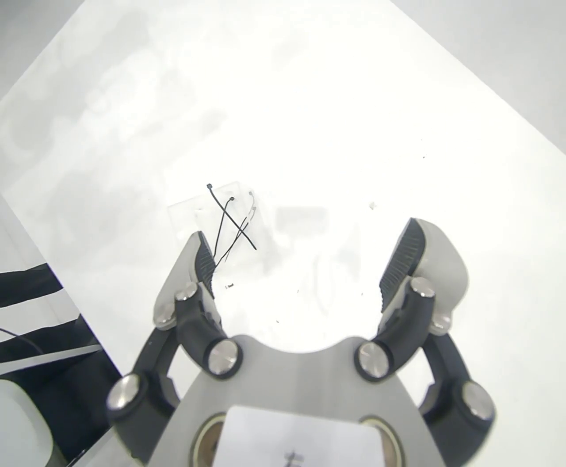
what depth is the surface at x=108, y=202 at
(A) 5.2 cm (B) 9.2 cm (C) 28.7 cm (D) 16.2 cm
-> C
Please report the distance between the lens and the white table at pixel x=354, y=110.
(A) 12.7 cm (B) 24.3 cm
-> B
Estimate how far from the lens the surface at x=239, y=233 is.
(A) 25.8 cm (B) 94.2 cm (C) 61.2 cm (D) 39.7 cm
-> A
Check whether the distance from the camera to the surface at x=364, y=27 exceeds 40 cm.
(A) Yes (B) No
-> B
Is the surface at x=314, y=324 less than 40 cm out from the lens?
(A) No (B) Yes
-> B
